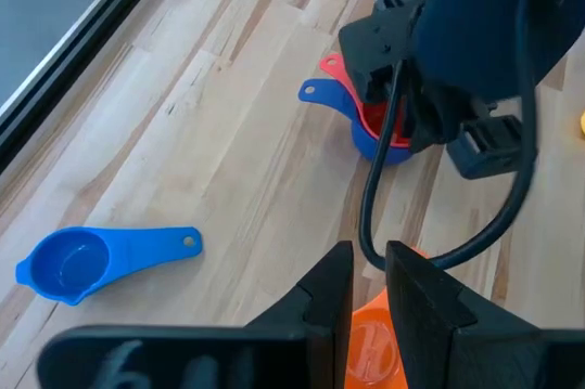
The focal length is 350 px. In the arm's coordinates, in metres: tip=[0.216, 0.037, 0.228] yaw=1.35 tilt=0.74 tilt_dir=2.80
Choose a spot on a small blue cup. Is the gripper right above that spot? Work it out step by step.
Small blue cup: at (81, 258)
Spot straight below the gripper: (325, 313)
Gap right in the image ≈ -0.220 m
Gap up in the image ≈ 0.045 m
Image right, in the arm's axes = (cos(yaw), sin(yaw)) = (cos(1.35), sin(1.35)) = (0.219, 0.976)
Image up, in the arm's axes = (-sin(yaw), cos(yaw)) = (-0.976, 0.219)
Move = gap right * image right + gap up * image up = -0.220 * (0.219, 0.976) + 0.045 * (-0.976, 0.219) = (-0.092, -0.205) m
Goal = tip + move = (0.216, 0.037) + (-0.092, -0.205) = (0.124, -0.168) m
Distance to move = sqrt((-0.092)^2 + (-0.205)^2) = 0.225 m
Lined up (within 0.02 m)? 0.225 >= 0.02, so no
